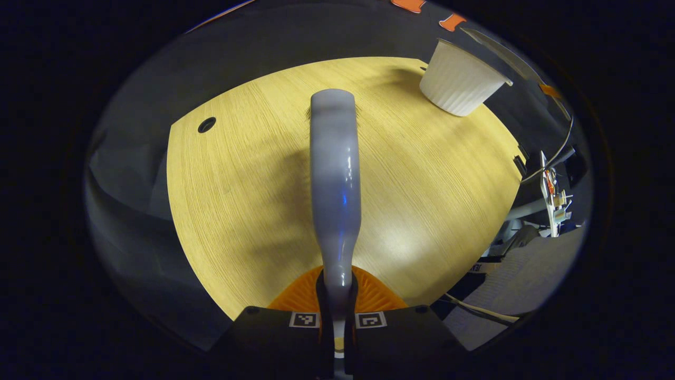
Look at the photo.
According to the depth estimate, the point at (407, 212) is 8 in from the camera.
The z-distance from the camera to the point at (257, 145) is 9 in.
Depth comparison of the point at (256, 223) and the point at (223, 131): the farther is the point at (223, 131).
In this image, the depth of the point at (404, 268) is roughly 8 in.
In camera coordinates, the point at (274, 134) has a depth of 9 in.
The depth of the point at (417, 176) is 9 in.
